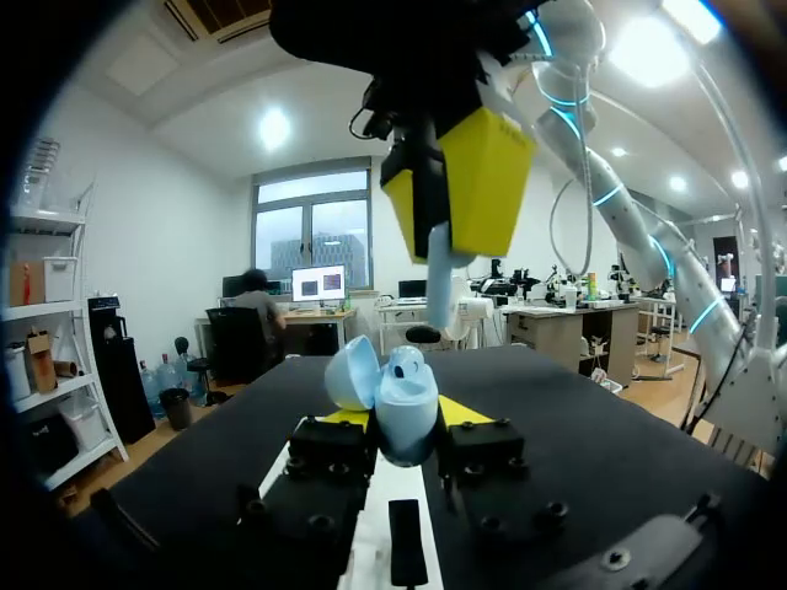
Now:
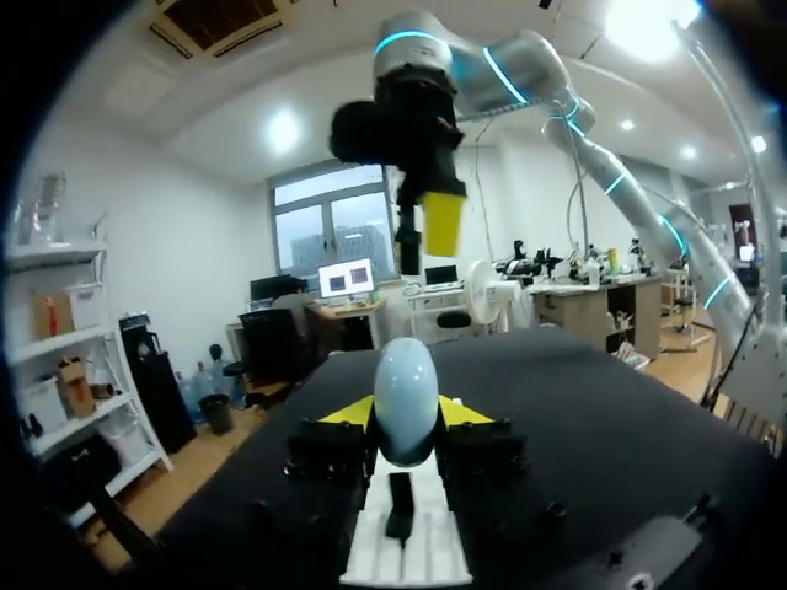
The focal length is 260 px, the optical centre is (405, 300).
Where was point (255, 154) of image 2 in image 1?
[243, 149]
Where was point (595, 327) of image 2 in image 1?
[568, 351]
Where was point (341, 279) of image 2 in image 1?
[313, 284]
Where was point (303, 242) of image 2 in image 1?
[282, 245]
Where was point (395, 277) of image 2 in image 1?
[368, 287]
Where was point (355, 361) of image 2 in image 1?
[311, 366]
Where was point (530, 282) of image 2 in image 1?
[504, 301]
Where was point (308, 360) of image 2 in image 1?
[271, 363]
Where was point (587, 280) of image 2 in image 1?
[563, 304]
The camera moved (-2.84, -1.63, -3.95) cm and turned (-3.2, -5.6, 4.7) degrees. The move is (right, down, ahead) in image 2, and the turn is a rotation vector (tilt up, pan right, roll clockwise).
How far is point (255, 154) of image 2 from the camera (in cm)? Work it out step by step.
Match in image 1: (243, 149)
Lens distortion: too large to triangulate
Estimated depth ≈ 210.1 cm
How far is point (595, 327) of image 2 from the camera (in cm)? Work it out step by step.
Match in image 1: (568, 351)
Lens distortion: too large to triangulate
Estimated depth ≈ 134.7 cm
